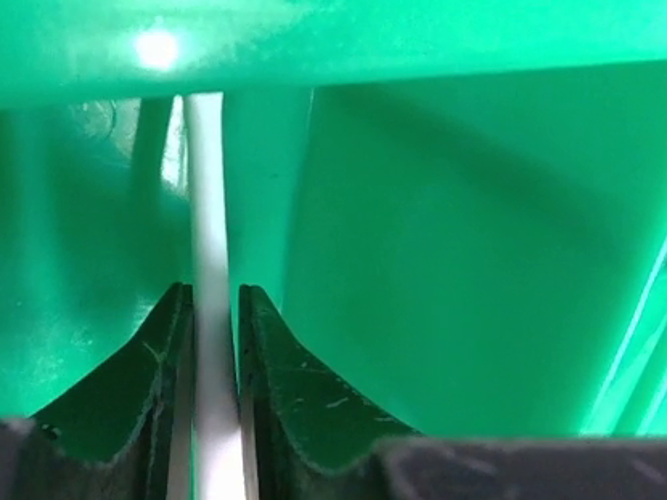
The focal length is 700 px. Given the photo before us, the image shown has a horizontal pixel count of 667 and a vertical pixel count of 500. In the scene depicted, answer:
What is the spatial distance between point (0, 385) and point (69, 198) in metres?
0.045

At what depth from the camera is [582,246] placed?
0.095 metres

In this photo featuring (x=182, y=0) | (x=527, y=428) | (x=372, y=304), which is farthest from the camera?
(x=372, y=304)

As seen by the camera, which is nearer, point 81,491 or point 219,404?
point 81,491

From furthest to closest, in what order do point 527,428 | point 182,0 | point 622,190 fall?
point 527,428 → point 622,190 → point 182,0

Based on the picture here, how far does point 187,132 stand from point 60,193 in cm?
2.7

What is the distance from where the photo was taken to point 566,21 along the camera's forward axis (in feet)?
0.206

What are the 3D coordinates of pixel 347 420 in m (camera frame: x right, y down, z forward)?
(0.001, 0.019, 0.080)

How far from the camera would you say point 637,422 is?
0.108 metres

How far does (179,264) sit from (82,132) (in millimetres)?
39

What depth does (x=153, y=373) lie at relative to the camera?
0.307 ft

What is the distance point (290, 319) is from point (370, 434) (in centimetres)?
9.2

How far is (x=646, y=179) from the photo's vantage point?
85 mm

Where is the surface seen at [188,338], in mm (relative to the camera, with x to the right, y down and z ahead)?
(-26, 15, 120)

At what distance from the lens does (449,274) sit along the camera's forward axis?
116 millimetres

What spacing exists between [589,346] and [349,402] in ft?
0.108

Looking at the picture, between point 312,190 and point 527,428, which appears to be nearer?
point 527,428

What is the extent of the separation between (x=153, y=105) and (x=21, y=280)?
0.143ft

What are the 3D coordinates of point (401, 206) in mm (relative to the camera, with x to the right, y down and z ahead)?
(11, -8, 123)

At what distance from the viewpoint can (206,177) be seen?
0.409ft

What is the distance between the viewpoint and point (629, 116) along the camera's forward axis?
0.085 metres

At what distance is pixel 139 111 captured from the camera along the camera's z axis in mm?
124

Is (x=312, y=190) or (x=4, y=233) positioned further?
(x=312, y=190)
